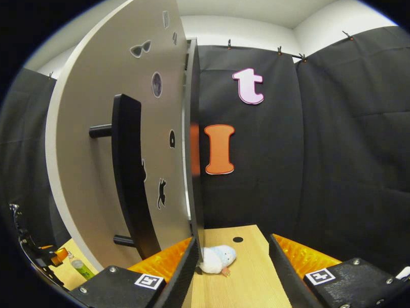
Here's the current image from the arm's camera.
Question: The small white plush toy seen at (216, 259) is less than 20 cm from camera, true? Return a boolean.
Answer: false

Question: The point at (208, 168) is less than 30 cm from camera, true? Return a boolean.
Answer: false

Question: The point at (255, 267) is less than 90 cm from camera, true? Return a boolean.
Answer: true

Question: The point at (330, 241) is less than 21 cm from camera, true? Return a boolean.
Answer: false

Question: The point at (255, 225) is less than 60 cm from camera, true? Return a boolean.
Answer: false

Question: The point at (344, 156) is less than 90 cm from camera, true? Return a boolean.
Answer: true

